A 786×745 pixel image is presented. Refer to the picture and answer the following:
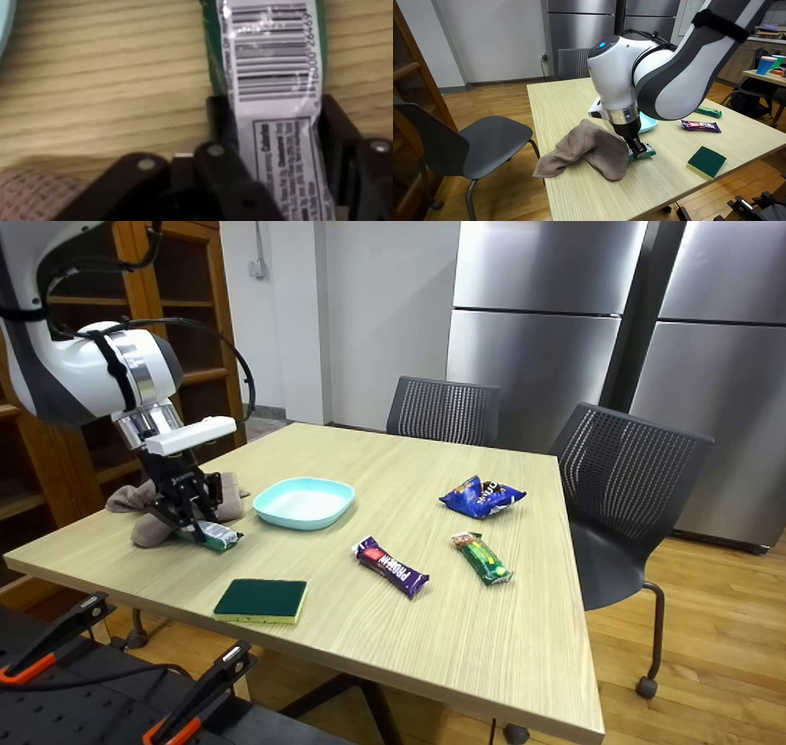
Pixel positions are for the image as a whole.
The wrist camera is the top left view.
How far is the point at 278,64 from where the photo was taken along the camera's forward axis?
0.514ft

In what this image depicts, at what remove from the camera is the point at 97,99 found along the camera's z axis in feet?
0.60

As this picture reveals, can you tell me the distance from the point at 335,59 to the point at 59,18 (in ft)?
0.35

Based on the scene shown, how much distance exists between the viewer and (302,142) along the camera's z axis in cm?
15.7

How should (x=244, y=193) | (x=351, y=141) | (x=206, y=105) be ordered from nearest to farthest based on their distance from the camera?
(x=244, y=193)
(x=351, y=141)
(x=206, y=105)

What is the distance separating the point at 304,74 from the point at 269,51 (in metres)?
0.01

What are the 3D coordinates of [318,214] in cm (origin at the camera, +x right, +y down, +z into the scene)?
(3.8, 3.3, 15.4)

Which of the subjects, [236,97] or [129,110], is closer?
[236,97]

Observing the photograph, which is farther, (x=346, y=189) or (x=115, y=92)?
(x=115, y=92)

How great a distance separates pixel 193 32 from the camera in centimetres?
18.2

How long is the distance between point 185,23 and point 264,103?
1.88 inches

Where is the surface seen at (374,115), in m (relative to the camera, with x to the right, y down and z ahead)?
(0.067, 0.002, 0.182)

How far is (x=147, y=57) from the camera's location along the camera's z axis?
0.597ft

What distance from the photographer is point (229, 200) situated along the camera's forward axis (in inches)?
3.91

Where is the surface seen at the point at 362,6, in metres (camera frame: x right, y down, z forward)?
(0.063, -0.040, 0.181)

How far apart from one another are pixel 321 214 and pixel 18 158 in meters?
0.11

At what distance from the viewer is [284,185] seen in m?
0.15

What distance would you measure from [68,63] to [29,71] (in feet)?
0.05

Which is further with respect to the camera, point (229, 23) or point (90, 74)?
point (90, 74)

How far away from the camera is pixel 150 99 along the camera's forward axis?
0.18 m

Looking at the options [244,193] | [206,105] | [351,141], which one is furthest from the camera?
[206,105]

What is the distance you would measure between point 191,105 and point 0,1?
77 mm

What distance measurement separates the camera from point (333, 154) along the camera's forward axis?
5.80 inches
